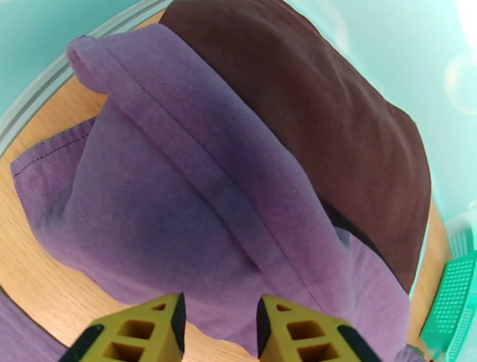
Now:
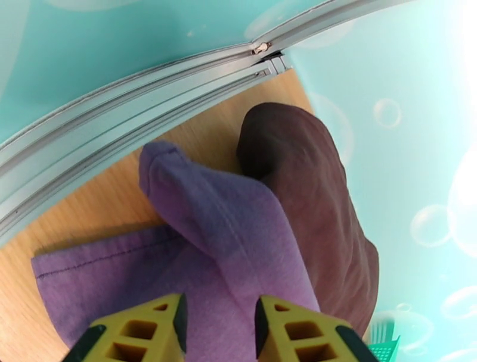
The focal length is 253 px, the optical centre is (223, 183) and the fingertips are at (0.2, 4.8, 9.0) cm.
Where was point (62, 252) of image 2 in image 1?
[29, 149]
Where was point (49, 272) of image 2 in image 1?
[21, 170]
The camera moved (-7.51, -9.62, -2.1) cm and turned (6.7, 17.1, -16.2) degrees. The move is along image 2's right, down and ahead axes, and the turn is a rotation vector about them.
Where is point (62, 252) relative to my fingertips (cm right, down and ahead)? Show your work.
In image 1: (29, 149)
Lens distortion: too large to triangulate
Estimated depth ≈ 12.0 cm
Right of the camera ≈ -9.5 cm
Down from the camera ≈ 4.1 cm
From the fingertips = (right, down, depth) − fingertips = (-9.5, 4.1, 12.0) − (0.2, 4.8, 9.0) = (-9.7, -0.7, 3.0) cm
Would the fingertips close on that exact spot? no
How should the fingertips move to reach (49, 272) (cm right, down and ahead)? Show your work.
In image 1: (21, 170)
Lens distortion: too large to triangulate
Estimated depth ≈ 11.4 cm
Right of the camera ≈ -10.5 cm
Down from the camera ≈ 5.4 cm
From the fingertips = (right, down, depth) − fingertips = (-10.5, 5.4, 11.4) − (0.2, 4.8, 9.0) = (-10.7, 0.6, 2.4) cm
Would the fingertips close on that exact spot? no
